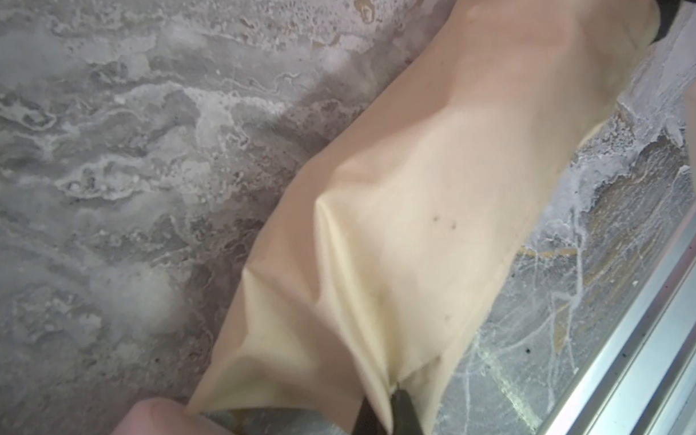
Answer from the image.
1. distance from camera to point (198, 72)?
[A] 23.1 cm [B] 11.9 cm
B
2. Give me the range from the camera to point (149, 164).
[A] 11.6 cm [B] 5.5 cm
A
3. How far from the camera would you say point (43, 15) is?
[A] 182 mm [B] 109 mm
B
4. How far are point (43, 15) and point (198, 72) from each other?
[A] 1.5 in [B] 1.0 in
A
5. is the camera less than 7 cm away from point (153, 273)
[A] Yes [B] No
B
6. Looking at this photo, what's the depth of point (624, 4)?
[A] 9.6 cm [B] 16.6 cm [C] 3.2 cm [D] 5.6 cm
A
